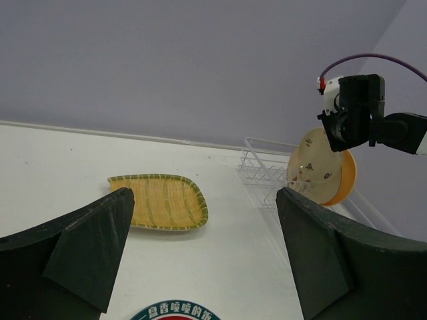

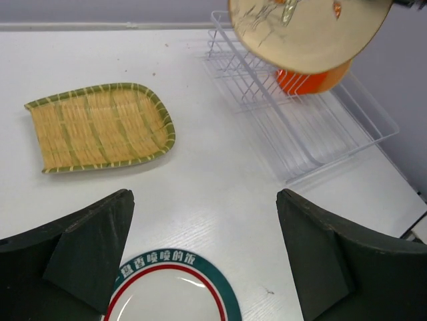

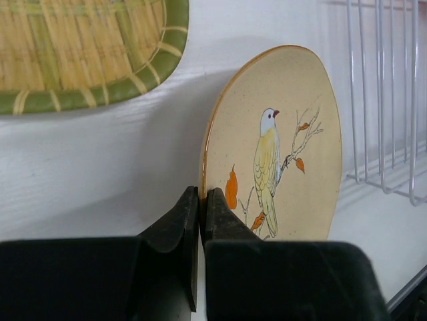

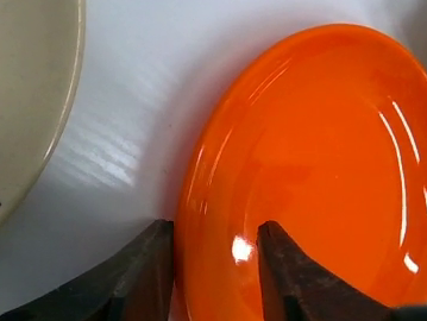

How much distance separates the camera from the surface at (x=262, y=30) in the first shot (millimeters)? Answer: 727mm
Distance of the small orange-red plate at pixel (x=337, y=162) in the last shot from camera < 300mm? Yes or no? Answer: yes
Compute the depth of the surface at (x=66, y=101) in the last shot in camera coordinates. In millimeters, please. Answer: 119mm
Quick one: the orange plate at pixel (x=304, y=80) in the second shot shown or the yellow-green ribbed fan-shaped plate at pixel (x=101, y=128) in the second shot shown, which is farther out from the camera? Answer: the orange plate
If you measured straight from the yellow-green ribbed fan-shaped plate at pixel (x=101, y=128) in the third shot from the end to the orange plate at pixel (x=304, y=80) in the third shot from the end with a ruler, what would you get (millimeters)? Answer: 481mm
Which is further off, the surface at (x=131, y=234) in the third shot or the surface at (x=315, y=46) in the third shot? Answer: the surface at (x=315, y=46) in the third shot
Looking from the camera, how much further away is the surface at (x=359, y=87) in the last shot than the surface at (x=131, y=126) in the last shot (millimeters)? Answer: 41mm
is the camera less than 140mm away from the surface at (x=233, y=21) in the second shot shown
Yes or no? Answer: no
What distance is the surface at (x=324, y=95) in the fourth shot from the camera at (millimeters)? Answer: 176mm
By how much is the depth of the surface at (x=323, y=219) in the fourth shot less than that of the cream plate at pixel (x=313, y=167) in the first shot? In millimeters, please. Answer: 564mm
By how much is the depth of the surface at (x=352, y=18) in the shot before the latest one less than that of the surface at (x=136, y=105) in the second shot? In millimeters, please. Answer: 194mm
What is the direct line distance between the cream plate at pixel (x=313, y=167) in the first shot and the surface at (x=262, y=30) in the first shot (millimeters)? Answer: 413mm
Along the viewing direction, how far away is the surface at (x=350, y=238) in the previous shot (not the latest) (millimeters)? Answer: 315mm
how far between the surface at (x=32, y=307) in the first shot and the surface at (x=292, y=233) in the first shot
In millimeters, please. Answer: 102mm
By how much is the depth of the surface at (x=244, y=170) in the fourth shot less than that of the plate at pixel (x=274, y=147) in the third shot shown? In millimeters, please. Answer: 46mm
